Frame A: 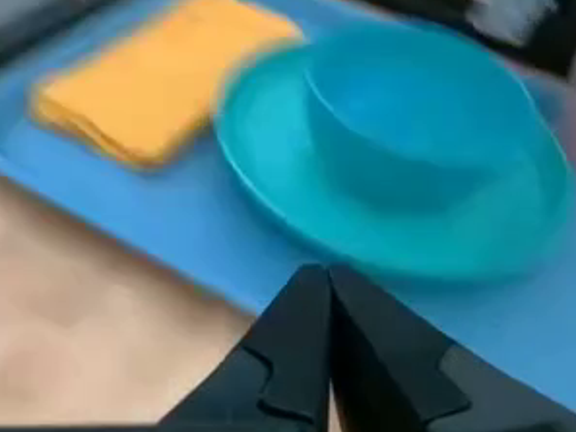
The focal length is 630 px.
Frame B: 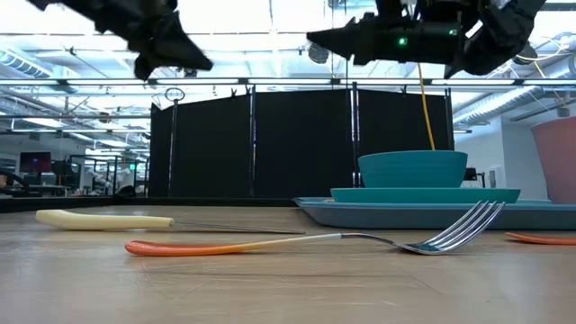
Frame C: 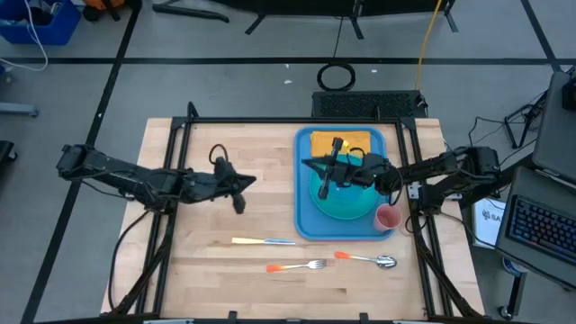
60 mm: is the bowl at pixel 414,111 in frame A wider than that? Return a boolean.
True
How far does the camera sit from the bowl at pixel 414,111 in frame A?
456 mm
